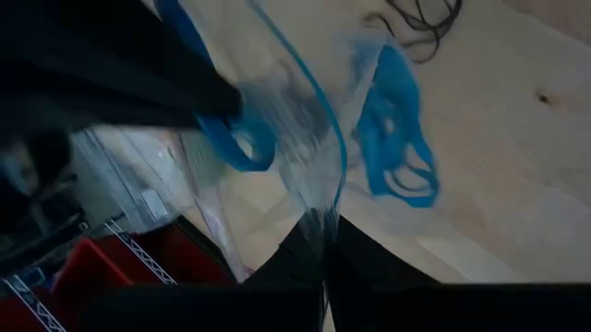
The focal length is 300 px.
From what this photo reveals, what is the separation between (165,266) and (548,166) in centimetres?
130.6

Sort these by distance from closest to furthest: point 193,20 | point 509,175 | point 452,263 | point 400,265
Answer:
point 400,265 < point 509,175 < point 452,263 < point 193,20

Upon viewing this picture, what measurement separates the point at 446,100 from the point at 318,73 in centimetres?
12.1

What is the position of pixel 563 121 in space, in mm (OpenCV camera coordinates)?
(190, -34, 210)

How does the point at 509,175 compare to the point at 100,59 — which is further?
the point at 509,175

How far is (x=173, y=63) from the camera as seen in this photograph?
8.4cm

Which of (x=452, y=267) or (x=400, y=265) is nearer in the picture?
(x=400, y=265)

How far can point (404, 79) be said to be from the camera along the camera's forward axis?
256 millimetres

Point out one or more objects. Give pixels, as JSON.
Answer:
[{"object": "clear plastic bag", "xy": [295, 121]}]

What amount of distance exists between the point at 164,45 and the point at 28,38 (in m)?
0.030

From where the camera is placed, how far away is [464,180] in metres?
0.266

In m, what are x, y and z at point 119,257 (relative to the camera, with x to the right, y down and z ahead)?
(-0.694, 0.348, 1.156)

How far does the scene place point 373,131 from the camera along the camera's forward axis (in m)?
0.293

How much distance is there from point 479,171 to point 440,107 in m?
0.065

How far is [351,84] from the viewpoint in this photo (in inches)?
11.16

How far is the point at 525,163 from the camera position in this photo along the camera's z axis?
0.235 m

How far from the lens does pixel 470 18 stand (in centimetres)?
21.3

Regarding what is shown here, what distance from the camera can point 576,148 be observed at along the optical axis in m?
0.213
